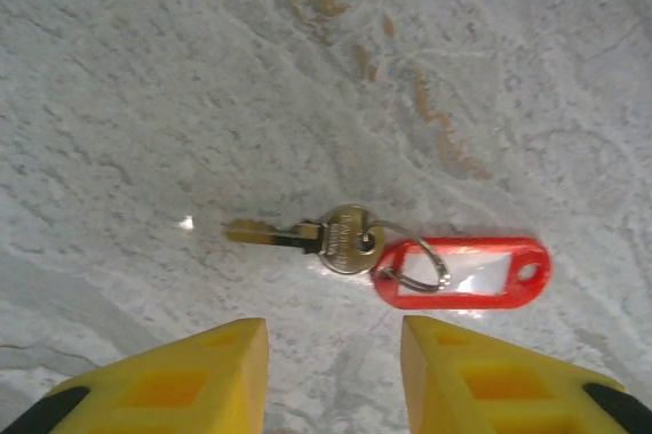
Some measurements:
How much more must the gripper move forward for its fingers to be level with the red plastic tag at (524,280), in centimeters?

About 2.9 cm.

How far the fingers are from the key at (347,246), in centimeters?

About 2.7 cm.

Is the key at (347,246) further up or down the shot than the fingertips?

Up.

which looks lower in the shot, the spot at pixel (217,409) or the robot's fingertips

The spot at pixel (217,409).

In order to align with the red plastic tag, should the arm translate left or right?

Right.

